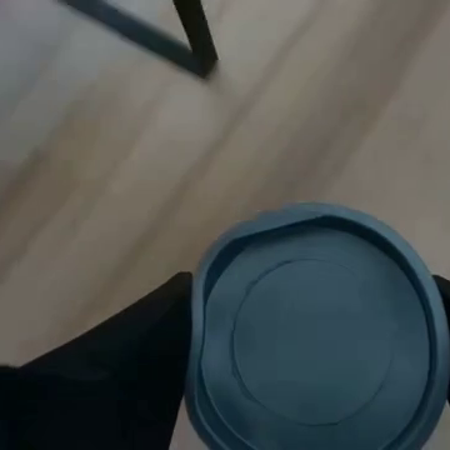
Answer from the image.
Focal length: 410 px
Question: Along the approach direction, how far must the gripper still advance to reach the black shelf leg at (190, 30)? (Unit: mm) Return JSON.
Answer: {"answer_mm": 74}

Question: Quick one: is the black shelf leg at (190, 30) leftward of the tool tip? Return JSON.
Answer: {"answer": true}

